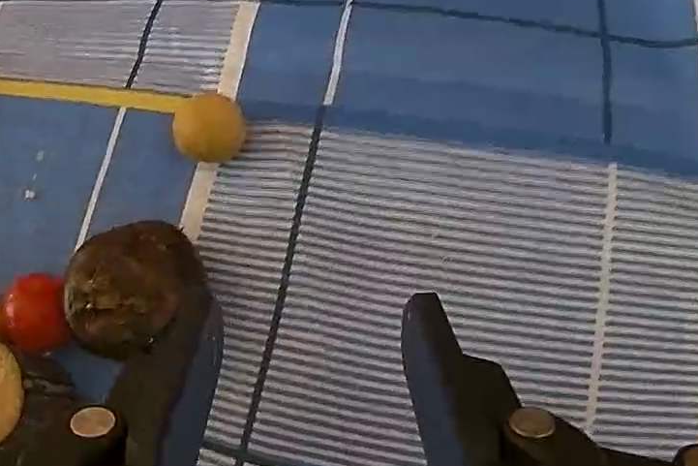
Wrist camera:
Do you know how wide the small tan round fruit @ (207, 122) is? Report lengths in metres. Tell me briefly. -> 0.024 meters or so.
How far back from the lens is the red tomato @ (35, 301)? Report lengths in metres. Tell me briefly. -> Somewhere near 0.168 meters.
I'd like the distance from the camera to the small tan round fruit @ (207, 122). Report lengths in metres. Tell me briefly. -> Roughly 0.190 meters.
